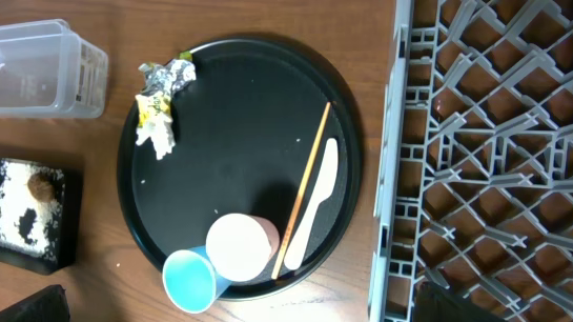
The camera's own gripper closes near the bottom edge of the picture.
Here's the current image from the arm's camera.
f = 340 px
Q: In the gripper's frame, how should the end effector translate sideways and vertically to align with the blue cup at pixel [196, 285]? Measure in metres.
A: left by 0.058 m / down by 0.216 m
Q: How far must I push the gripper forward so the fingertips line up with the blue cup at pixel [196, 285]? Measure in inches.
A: 10.4 in
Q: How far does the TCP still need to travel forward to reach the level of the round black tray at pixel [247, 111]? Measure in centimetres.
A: 40.6 cm
